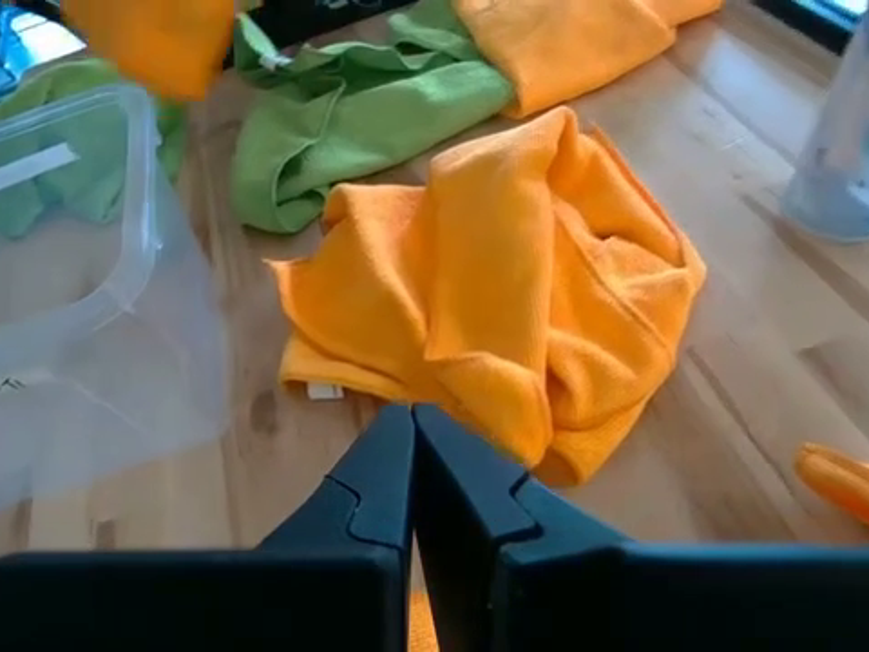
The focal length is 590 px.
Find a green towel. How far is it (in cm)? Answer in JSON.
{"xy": [362, 102], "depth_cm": 48.6}
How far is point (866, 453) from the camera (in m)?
0.275
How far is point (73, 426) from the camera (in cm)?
30.9
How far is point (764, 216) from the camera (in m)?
0.366
